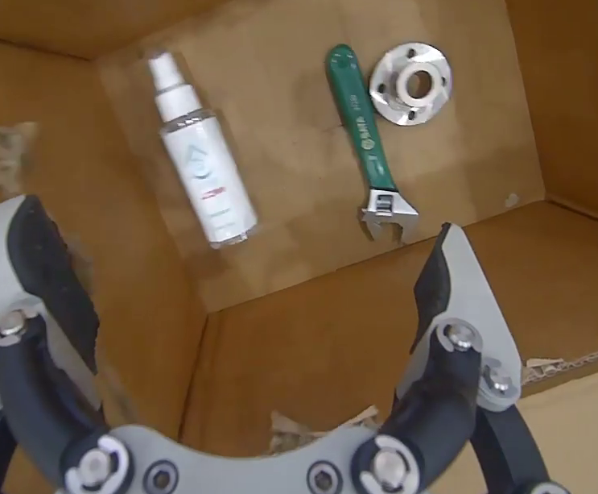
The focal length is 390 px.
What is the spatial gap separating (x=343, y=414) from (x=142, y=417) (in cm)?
9.7

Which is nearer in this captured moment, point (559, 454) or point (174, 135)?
point (559, 454)

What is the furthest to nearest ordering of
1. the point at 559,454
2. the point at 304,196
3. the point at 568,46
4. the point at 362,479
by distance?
the point at 304,196
the point at 568,46
the point at 559,454
the point at 362,479

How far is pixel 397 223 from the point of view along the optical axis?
307mm

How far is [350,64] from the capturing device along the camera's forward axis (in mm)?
264

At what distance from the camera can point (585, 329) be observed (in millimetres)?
194

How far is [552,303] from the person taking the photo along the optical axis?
0.711ft

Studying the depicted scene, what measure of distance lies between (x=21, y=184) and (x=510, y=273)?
10.52 inches

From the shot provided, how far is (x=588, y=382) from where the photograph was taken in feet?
0.549

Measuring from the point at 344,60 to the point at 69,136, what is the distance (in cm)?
18.6

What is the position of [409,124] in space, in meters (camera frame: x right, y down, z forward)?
(0.079, -0.088, 0.282)

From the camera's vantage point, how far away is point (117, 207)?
8.76 inches

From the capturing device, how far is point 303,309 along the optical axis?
11.46 inches

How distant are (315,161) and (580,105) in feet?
0.558

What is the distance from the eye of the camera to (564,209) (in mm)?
296

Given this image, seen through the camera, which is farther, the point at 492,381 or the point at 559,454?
the point at 559,454

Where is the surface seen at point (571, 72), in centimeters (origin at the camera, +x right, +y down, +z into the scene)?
(16.7, -10.6, 24.0)

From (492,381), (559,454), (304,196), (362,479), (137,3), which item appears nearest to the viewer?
(362,479)

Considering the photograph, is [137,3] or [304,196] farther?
[304,196]

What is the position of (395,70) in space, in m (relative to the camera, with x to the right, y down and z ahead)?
(0.067, -0.121, 0.265)

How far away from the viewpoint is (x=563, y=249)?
0.255 metres

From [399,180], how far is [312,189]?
0.219ft

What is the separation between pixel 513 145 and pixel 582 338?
0.166 metres
